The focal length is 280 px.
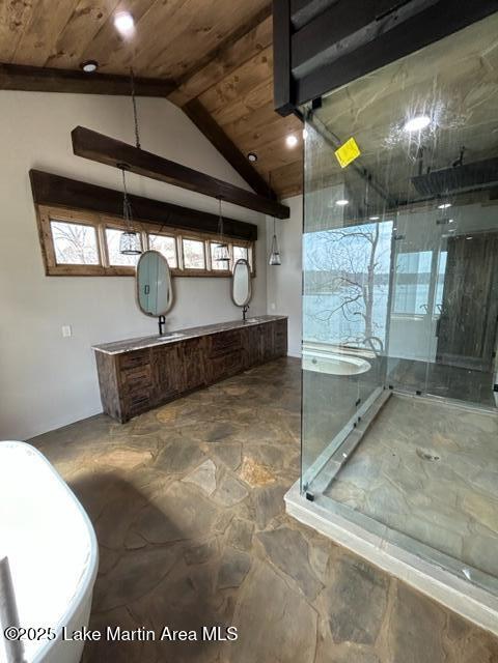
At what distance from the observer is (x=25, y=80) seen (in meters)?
2.41

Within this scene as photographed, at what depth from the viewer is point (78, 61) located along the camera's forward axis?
248cm

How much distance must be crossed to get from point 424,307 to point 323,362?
8.17ft

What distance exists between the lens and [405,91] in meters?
1.77

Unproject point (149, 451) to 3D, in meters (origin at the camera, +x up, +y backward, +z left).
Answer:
(-1.09, -2.53, 0.90)

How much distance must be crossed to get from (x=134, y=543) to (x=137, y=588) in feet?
0.91

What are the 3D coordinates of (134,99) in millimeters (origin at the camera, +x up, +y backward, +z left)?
(2536, -3053, 1254)

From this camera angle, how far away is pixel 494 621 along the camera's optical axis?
3.87 feet

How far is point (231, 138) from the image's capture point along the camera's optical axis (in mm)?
4164

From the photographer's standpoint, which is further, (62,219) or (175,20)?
(62,219)

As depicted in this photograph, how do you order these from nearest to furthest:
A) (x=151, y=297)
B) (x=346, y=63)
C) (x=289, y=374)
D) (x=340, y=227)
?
(x=346, y=63) → (x=340, y=227) → (x=151, y=297) → (x=289, y=374)

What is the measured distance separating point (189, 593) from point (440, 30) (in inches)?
106

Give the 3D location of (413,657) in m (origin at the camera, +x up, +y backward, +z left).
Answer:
(-1.29, -1.11, -0.65)

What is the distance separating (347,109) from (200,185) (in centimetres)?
207

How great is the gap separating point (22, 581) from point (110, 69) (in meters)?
4.03

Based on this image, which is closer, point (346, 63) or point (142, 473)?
point (346, 63)

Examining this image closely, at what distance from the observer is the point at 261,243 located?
5.40 metres

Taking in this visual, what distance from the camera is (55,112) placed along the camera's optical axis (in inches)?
107

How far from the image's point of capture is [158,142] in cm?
354

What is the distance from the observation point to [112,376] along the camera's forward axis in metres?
2.99

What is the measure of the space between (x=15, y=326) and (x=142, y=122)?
274 centimetres

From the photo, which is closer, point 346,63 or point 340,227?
point 346,63

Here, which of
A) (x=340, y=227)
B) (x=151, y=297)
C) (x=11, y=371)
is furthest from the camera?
(x=151, y=297)
